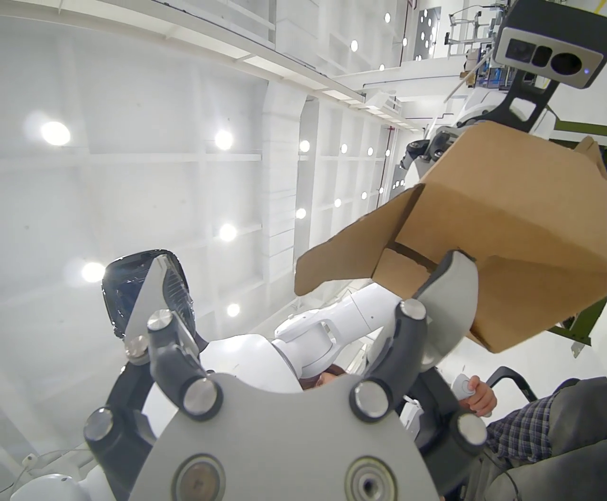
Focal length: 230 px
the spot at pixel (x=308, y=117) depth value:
4.6m
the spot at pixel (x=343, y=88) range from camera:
4.1m
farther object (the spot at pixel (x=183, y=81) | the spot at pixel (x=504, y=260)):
the spot at pixel (x=183, y=81)
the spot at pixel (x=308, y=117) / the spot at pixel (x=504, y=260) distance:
5.1m
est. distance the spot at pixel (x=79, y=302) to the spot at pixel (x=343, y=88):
5.4m
